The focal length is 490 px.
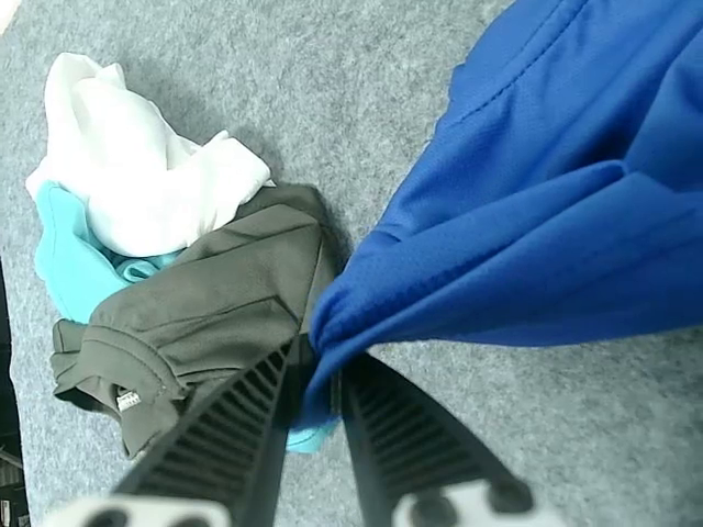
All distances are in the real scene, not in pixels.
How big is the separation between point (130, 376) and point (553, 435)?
0.176m

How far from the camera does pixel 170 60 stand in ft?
1.039

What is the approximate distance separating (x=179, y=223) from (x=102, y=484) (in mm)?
219

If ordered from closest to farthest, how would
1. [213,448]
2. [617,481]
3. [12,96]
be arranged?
[213,448]
[617,481]
[12,96]

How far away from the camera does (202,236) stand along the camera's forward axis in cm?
23.3

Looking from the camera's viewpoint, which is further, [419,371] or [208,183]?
[208,183]

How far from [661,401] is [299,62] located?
0.214 m

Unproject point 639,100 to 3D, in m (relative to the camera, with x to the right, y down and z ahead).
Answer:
(0.086, -0.048, 0.147)

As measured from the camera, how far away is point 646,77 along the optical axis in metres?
0.145

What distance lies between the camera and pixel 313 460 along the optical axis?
23.7 centimetres

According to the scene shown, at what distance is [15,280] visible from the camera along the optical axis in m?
0.437

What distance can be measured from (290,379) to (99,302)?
17.0cm

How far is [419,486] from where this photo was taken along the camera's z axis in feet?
0.267

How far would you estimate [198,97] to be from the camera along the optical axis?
0.299 meters

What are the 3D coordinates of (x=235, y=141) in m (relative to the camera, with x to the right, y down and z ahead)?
(-0.058, -0.063, 0.252)

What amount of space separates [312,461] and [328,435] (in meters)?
0.017

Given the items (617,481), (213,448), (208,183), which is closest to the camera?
(213,448)

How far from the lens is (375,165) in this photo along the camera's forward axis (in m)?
0.223

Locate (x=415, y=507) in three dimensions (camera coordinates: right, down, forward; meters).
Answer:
(0.010, 0.036, 0.074)

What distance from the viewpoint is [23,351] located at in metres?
0.421

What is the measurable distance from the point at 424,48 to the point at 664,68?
3.80 inches

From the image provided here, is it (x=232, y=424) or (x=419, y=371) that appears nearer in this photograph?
(x=232, y=424)

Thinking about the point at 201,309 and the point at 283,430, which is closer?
the point at 283,430
